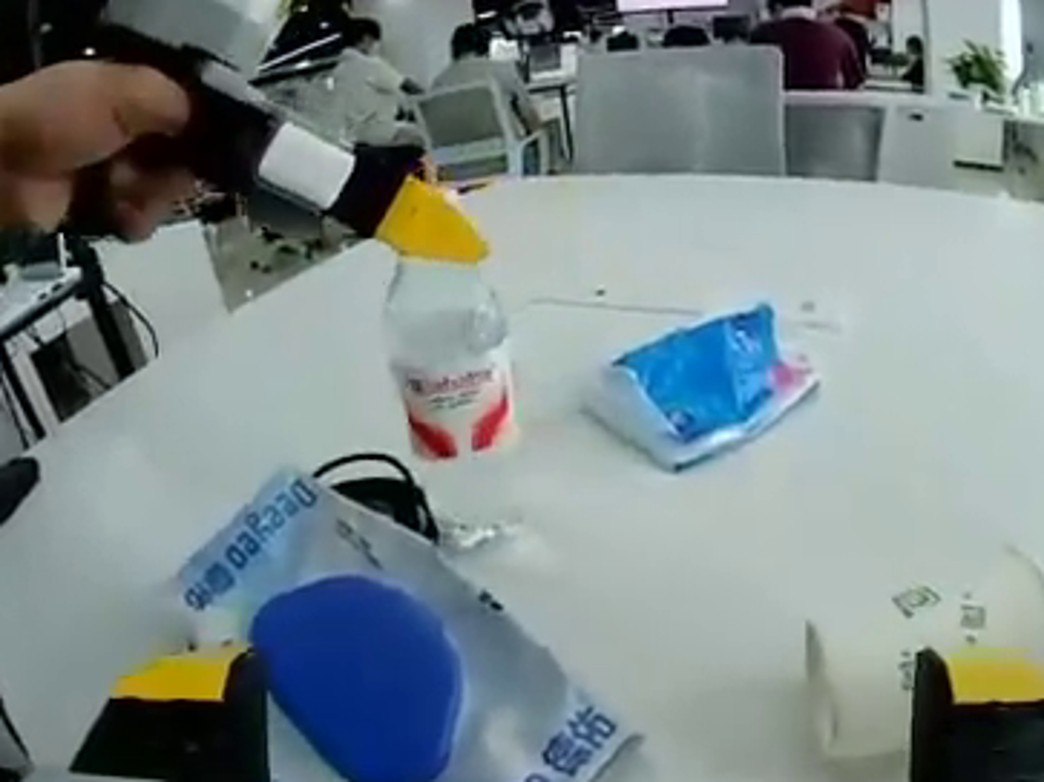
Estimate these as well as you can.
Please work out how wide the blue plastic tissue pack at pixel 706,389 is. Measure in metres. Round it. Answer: 0.09m
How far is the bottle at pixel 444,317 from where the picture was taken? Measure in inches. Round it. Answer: 10in
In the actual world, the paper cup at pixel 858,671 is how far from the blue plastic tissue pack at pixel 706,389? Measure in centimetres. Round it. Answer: 24cm
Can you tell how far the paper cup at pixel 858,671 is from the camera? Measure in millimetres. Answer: 171mm
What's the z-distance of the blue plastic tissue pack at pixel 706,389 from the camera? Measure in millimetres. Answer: 387mm
